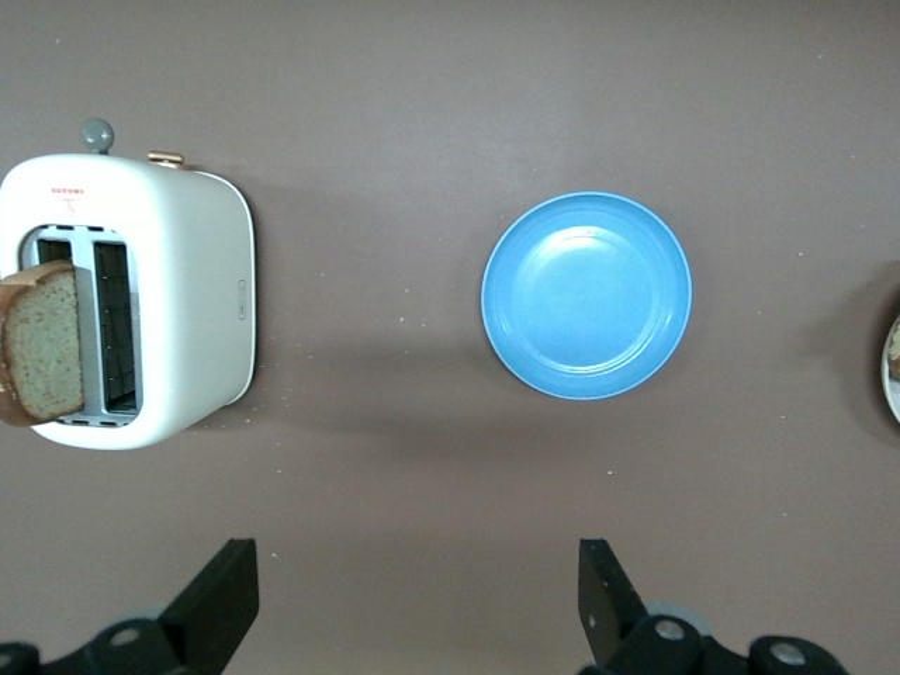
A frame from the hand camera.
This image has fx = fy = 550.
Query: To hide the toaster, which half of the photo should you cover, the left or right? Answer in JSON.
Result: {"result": "left"}
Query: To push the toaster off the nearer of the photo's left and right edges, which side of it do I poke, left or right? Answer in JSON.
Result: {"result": "right"}
